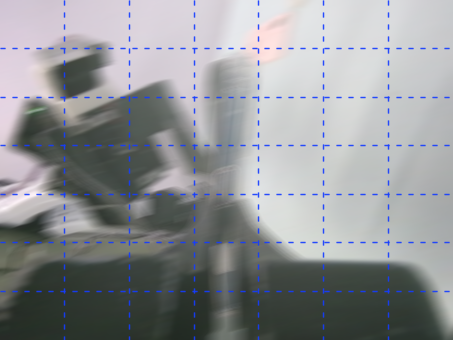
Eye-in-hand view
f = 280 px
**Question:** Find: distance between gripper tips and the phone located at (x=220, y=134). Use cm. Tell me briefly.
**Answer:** Estimated at 4.2 cm.

